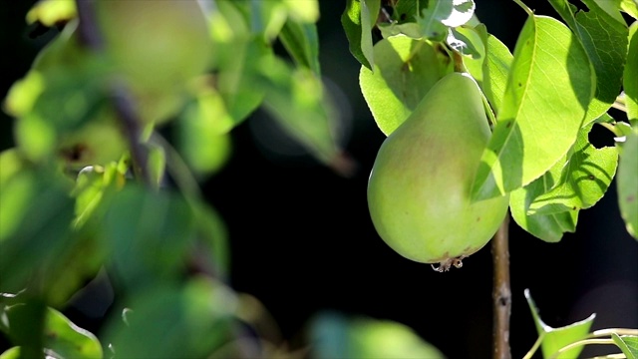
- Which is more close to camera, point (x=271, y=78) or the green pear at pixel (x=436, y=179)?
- That would be point (x=271, y=78).
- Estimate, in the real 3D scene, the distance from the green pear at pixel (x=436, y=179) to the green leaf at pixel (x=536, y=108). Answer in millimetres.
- Approximately 55 mm.
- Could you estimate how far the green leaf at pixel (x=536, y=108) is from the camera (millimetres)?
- I'd estimate 587 mm.
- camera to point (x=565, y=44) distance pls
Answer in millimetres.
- The camera is 606 mm from point (x=565, y=44).
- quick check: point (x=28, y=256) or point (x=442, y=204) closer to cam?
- It's point (x=28, y=256).
